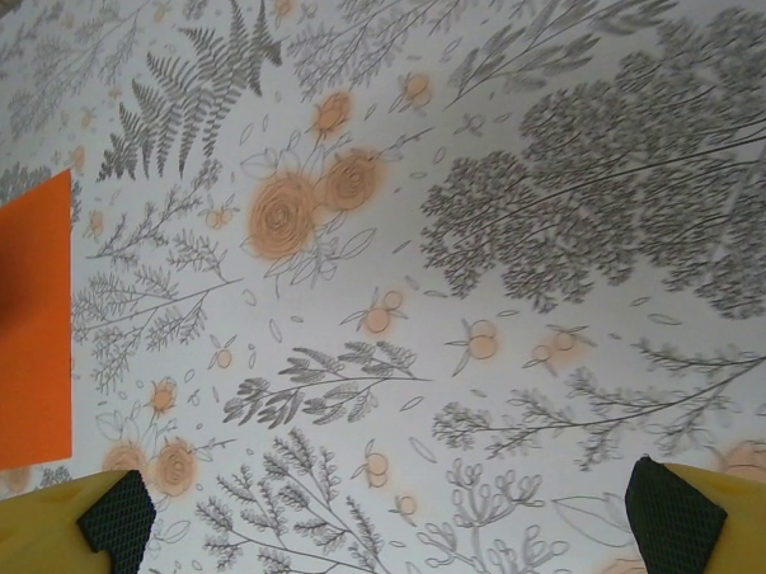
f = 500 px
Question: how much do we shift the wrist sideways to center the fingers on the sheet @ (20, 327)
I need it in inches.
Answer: Left: 10.0 in.

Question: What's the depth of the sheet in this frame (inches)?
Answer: 13.5 in.

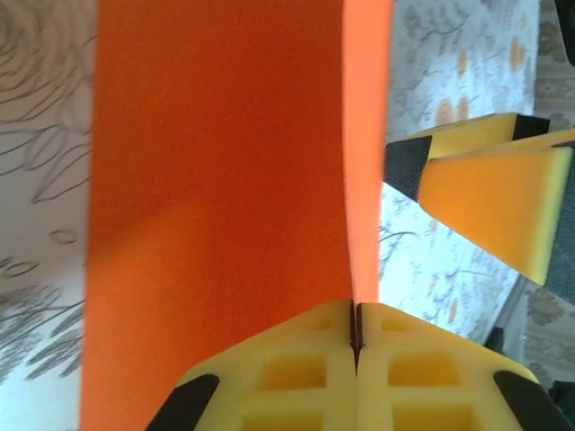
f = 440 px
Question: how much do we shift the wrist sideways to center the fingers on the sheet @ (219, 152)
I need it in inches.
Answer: Left: 1.6 in.

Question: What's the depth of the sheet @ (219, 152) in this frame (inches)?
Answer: 5.2 in.

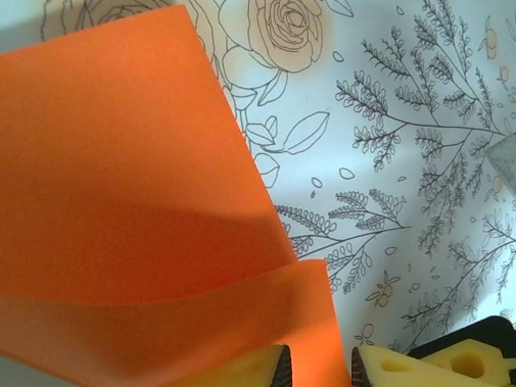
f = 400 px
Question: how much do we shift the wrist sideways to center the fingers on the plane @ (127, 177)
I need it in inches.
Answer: Left: 1.6 in.

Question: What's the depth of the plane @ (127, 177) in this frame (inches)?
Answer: 3.3 in.

